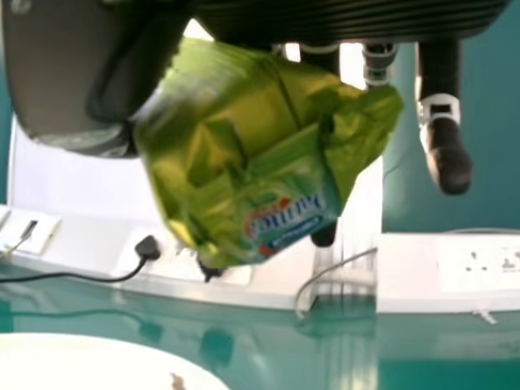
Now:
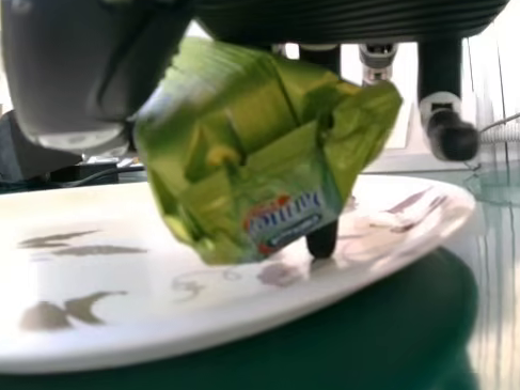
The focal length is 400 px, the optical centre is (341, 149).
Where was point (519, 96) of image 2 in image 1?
[358, 240]
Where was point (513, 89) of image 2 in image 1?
[354, 230]
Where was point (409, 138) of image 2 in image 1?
[254, 277]
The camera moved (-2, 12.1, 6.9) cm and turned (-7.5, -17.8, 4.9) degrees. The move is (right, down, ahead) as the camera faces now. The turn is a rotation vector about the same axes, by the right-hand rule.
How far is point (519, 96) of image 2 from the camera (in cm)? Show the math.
In image 1: (358, 240)
Lens distortion: too large to triangulate
Depth by eye ≈ 51.0 cm
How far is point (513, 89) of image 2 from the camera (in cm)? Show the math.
In image 1: (354, 230)
Lens distortion: too large to triangulate
Depth by eye ≈ 51.3 cm
